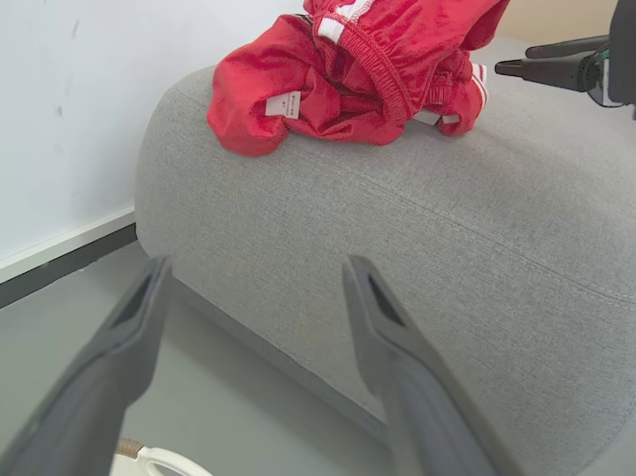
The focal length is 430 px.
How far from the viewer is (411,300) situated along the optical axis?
1.222 ft

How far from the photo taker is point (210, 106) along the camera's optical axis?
1.315 ft

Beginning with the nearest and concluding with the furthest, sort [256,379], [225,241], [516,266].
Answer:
[516,266] → [225,241] → [256,379]

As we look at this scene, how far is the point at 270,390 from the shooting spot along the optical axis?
0.54 meters

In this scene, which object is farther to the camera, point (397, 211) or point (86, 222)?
point (86, 222)

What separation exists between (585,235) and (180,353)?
0.46m

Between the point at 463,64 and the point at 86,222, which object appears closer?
the point at 463,64

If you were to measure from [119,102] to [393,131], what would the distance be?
0.38m

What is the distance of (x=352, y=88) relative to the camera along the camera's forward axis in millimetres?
377

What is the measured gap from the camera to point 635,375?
13.56 inches

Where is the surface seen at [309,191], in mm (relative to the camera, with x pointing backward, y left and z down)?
(-395, 8, -42)

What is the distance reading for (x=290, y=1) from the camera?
77.1 centimetres

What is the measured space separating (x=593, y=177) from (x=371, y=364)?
1.386 ft

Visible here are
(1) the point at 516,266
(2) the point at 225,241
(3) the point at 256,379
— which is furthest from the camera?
(3) the point at 256,379

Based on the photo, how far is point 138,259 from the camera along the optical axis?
66.1 cm

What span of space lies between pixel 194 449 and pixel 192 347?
0.14 metres

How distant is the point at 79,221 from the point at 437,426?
0.62m

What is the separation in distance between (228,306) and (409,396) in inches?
16.18

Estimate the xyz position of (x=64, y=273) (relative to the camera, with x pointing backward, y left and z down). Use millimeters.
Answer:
(-583, 371, 51)

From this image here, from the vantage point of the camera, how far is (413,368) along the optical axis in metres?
0.09

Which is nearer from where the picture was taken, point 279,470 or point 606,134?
point 279,470

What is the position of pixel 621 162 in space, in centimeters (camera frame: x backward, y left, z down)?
(-50.9, -32.8, -8.2)

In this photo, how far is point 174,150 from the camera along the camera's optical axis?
17.44 inches
